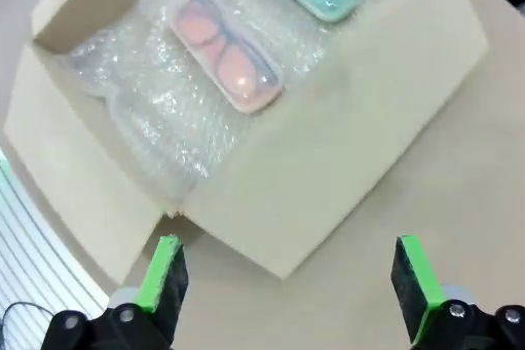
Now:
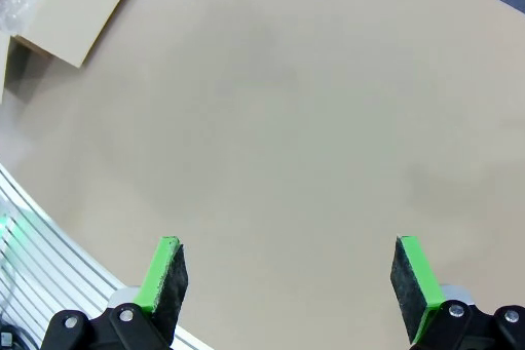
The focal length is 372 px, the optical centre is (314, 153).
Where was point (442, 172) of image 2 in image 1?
[485, 254]
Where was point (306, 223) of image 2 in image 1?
[331, 280]
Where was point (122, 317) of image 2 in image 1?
on the gripper
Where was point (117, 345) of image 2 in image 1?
on the gripper
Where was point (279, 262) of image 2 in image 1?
[291, 315]
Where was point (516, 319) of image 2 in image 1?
on the gripper
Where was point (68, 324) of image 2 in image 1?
on the gripper
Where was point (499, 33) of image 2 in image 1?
out of view
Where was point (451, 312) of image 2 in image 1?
on the gripper
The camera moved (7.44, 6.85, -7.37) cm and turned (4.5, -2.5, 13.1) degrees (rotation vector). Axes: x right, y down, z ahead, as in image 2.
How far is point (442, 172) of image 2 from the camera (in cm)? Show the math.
Same point in image 1: (485, 254)
Lens distortion: too large to triangulate
Depth ≈ 42.7 cm
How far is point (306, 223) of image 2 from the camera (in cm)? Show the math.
Same point in image 1: (331, 280)
Lens distortion: too large to triangulate
Depth ≈ 42.8 cm
